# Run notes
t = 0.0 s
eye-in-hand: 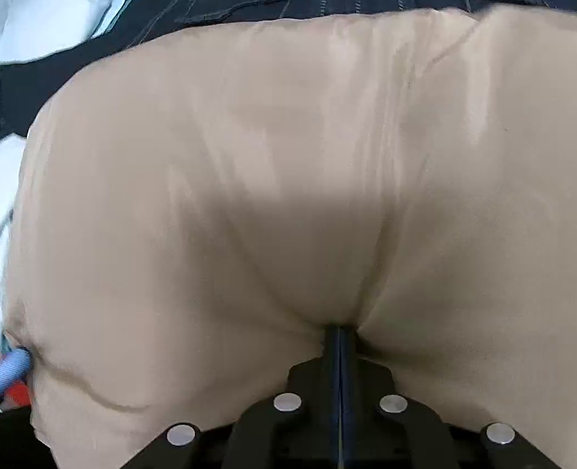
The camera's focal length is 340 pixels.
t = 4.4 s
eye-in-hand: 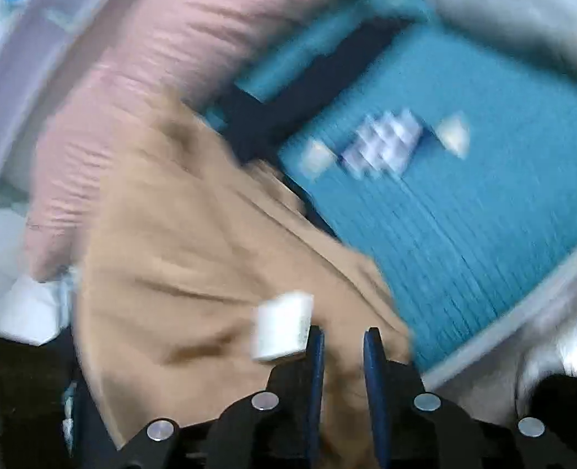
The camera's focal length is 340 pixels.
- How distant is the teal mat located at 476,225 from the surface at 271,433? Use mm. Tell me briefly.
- 207 mm
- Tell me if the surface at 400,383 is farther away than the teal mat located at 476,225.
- no
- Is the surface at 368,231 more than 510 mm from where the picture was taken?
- no
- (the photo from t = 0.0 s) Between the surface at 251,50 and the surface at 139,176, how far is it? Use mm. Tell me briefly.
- 73 mm
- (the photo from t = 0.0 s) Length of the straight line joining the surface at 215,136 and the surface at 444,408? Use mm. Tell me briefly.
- I'd say 126 mm.
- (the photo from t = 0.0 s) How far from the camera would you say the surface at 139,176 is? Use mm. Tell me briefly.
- I'd estimate 135 mm.
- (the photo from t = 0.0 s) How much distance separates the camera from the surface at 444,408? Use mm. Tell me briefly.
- I'd say 83 mm.
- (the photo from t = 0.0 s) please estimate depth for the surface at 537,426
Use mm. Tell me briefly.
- Looks like 68 mm.
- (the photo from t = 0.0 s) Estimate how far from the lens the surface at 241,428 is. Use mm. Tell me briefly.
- Approximately 66 mm.
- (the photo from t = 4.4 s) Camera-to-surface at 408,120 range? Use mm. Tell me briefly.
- Close to 299 mm.
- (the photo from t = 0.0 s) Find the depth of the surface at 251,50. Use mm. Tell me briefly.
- Depth: 136 mm.
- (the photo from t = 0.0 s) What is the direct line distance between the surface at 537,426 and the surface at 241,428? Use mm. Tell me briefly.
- My estimate is 84 mm.
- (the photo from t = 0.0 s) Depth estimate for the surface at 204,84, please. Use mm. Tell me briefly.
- Its depth is about 138 mm.
